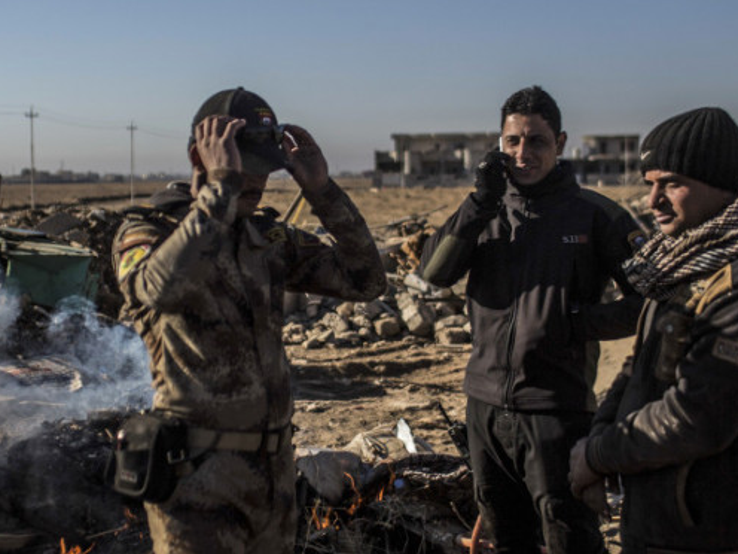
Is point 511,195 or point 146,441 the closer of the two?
point 146,441

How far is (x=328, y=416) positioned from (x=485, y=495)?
445 cm

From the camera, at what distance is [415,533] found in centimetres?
384

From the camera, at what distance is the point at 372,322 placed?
10.9 metres

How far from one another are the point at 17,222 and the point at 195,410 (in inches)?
613

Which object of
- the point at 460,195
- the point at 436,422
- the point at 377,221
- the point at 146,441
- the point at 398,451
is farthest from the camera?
the point at 460,195

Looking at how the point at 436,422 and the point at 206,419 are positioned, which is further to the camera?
the point at 436,422

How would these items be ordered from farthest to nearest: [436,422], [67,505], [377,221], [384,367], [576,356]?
1. [377,221]
2. [384,367]
3. [436,422]
4. [67,505]
5. [576,356]

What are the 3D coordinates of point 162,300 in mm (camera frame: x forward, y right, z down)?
(2121, -566, 65)

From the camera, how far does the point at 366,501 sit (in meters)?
3.96

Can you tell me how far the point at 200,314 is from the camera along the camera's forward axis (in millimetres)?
2237

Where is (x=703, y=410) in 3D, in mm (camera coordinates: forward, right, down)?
(2010, 765, 306)

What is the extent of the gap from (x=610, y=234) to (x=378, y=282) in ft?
2.93

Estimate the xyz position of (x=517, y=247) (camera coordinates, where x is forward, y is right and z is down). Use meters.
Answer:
(3.06, 0.54, -0.11)

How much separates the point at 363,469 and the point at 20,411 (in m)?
1.92

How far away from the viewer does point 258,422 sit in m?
2.33

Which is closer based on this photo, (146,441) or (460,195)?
(146,441)

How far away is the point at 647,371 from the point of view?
2.25 m

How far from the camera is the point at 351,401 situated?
8.15 meters

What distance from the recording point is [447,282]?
3.21 metres

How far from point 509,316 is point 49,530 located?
2.22 metres

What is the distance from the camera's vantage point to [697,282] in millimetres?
2228

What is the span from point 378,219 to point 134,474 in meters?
24.6
